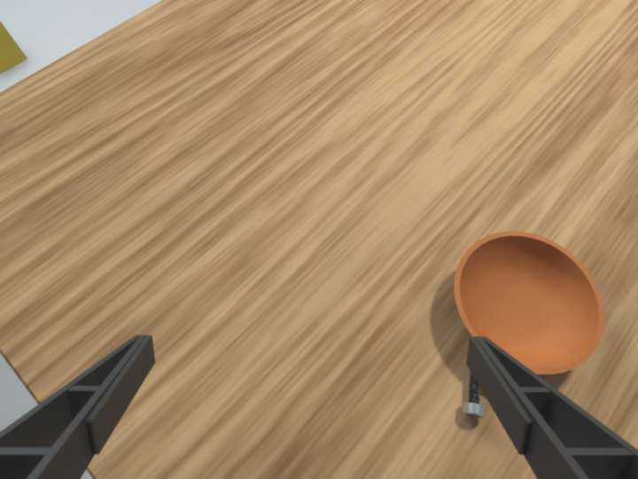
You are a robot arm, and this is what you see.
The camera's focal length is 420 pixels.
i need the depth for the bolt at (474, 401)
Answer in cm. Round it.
Looks like 22 centimetres.
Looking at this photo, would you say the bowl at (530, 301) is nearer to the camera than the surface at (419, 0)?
yep
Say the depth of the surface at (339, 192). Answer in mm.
Its depth is about 278 millimetres.
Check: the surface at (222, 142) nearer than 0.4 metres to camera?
yep
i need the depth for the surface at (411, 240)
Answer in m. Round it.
Somewhere near 0.26 metres.
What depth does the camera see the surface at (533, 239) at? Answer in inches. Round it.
I'd say 10 inches.
